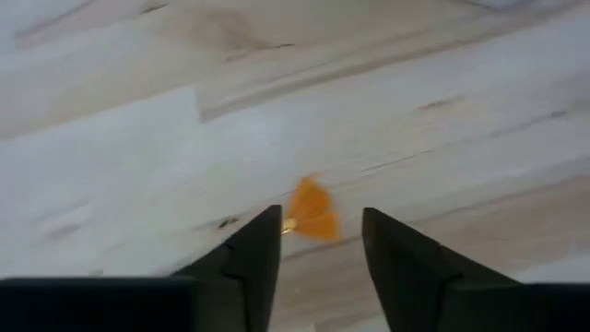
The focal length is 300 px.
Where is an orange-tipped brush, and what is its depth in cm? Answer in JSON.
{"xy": [312, 218], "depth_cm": 14.9}
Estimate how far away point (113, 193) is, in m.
0.155
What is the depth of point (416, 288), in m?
0.068
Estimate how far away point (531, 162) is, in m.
0.144
